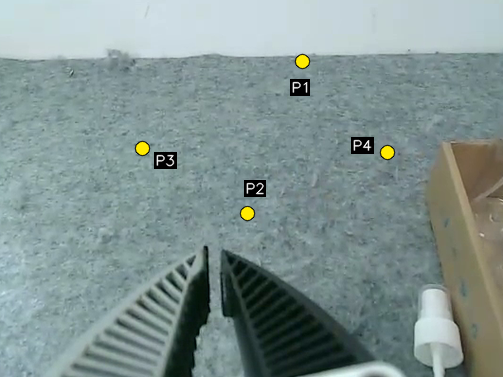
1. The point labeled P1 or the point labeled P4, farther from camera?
point labeled P1
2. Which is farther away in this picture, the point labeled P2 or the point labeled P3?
point labeled P3
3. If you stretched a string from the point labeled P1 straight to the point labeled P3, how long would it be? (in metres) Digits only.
0.213
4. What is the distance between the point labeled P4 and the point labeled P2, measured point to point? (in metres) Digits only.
0.139
